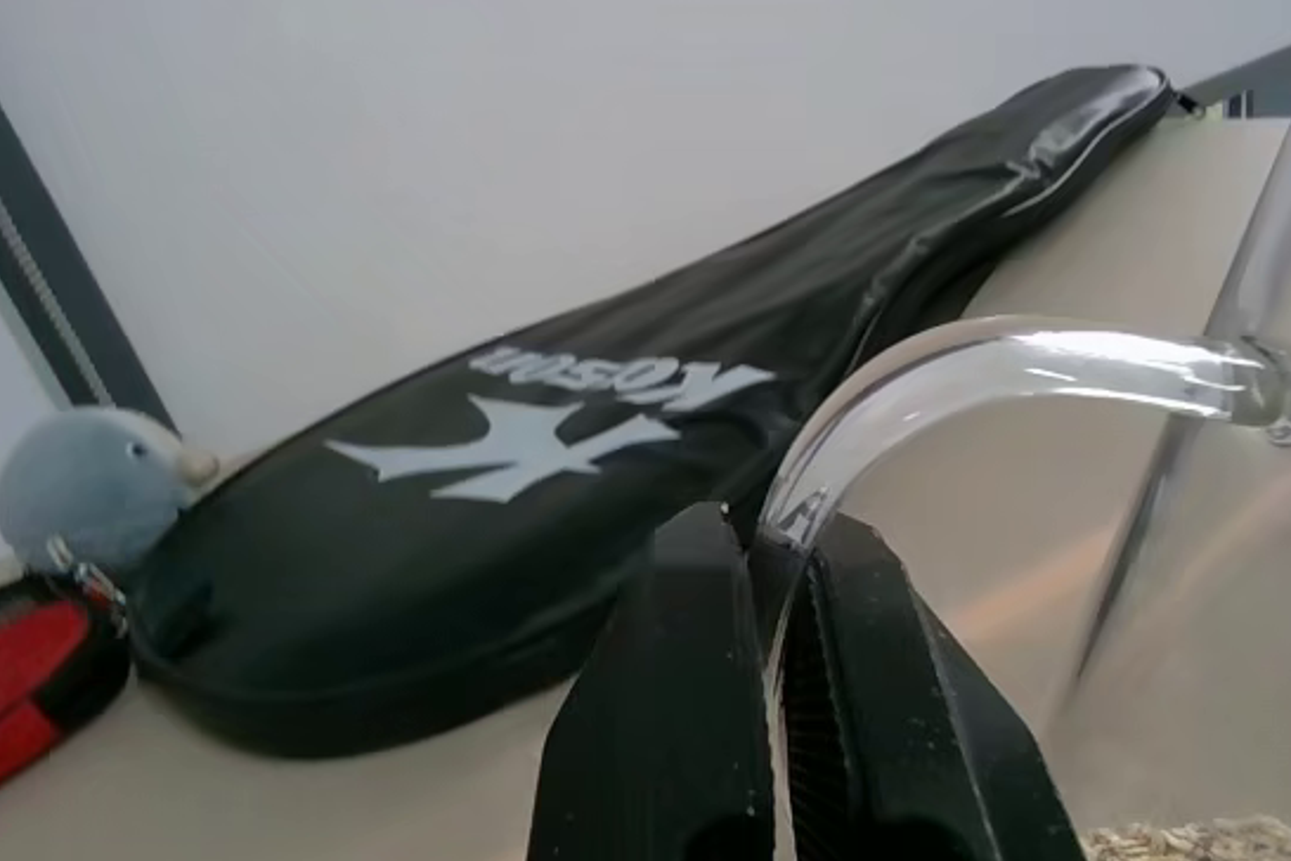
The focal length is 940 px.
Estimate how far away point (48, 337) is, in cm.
58.7
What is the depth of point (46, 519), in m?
0.339
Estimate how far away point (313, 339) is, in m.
0.659
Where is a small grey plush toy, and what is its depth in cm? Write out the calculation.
Pixel: (100, 478)
Endpoints: (23, 563), (152, 421)
Size in the image = √((152 - 23)² + (563 - 421)²) = 192 px
Real size ≈ 6.9 cm
Distance from the camera = focal length × real size / size in the image = 940 × 6.9 / 192 = 33.8 cm
